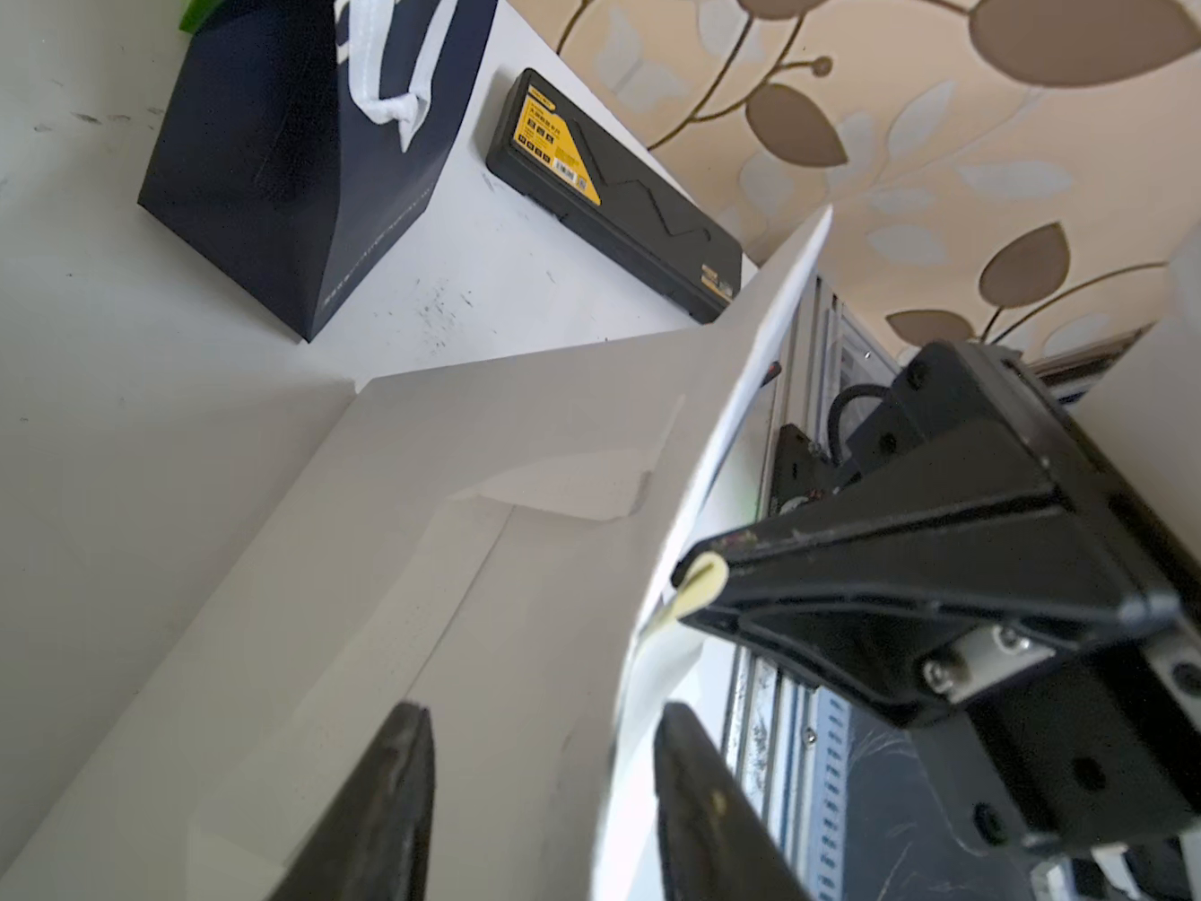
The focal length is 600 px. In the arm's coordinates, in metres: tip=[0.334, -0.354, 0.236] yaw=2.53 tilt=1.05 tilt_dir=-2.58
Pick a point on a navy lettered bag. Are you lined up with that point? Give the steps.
Navy lettered bag: pixel (317, 164)
Where the gripper would land if lowered vertically: (265, 718)
Offset right in the image ~ -0.037 m (measured in the arm's xy plane; from this camera angle, the point appears right of the landing spot)
Offset up in the image ~ 0.175 m
Image right, in the arm's axes = (cos(yaw), sin(yaw)) = (cos(2.53), sin(2.53)) = (-0.819, 0.574)
Image up, in the arm's axes = (-sin(yaw), cos(yaw)) = (-0.574, -0.819)
Move = offset right * image right + offset up * image up = -0.037 * (-0.819, 0.574) + 0.175 * (-0.574, -0.819) = (-0.070, -0.165) m
Target = tip + move = (0.334, -0.354) + (-0.070, -0.165) = (0.264, -0.519) m
Distance to move = sqrt((-0.070)**2 + (-0.165)**2) = 0.179 m
Lined up (within 0.02 m)? 0.179 >= 0.02, so no
